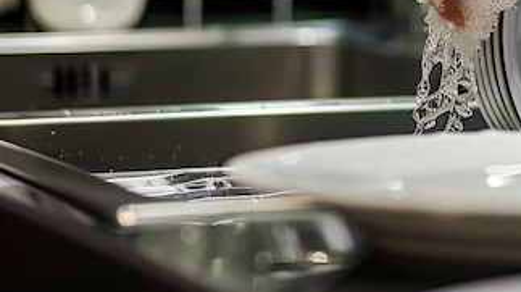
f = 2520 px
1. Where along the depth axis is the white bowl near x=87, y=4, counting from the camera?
8.4 ft.
